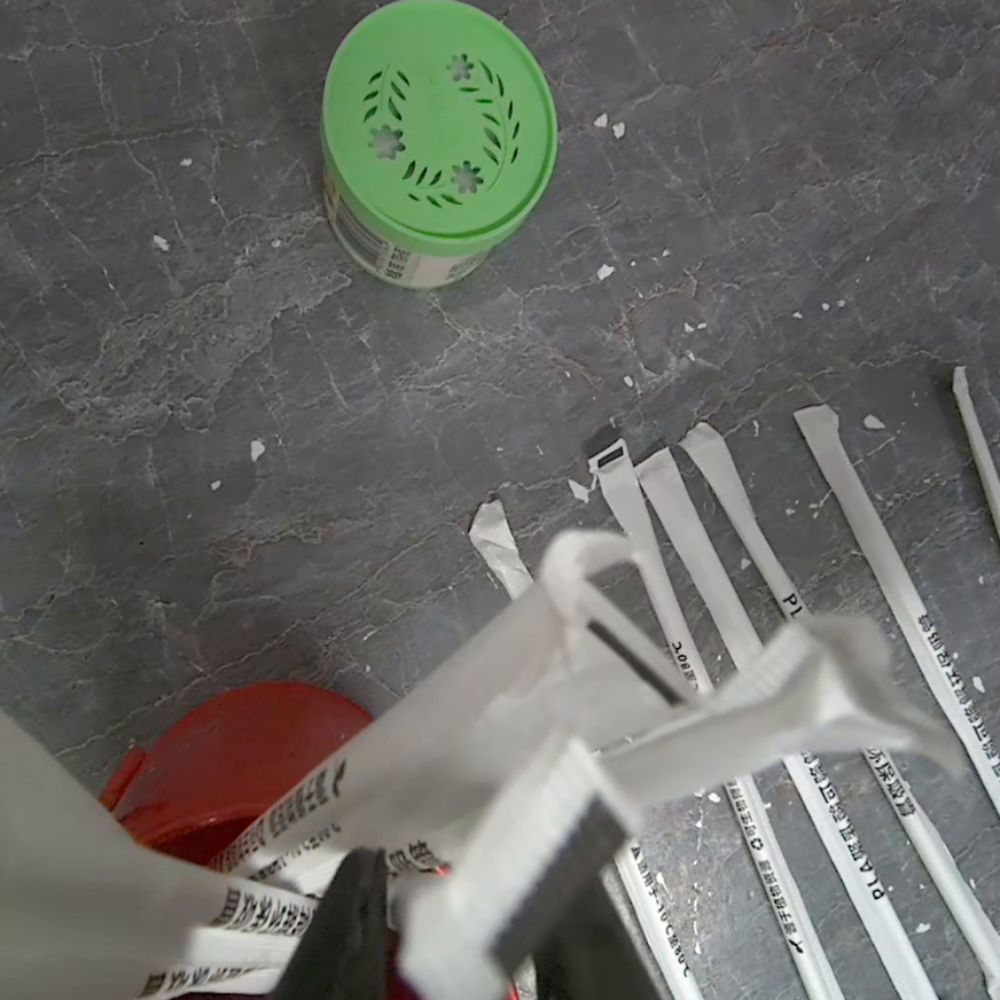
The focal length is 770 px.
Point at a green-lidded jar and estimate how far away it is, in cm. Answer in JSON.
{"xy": [437, 126], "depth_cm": 22.0}
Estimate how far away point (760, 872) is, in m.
0.273
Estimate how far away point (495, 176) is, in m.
0.222
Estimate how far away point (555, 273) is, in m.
0.277
